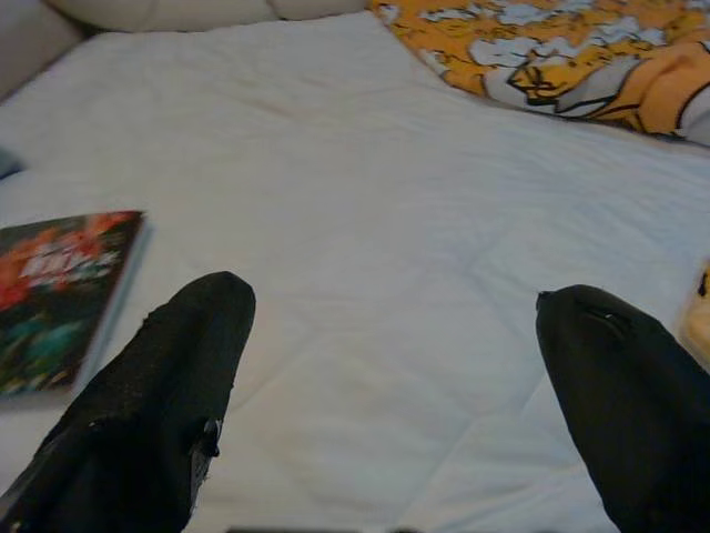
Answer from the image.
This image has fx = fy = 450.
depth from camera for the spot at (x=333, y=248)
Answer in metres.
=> 0.424 metres
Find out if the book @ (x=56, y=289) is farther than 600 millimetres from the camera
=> no
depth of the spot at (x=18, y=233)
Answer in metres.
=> 0.439 metres
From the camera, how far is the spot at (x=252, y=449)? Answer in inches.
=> 11.5 inches
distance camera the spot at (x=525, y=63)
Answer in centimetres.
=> 75.7 centimetres
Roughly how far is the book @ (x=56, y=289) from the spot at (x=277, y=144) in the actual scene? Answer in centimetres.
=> 31.3 centimetres
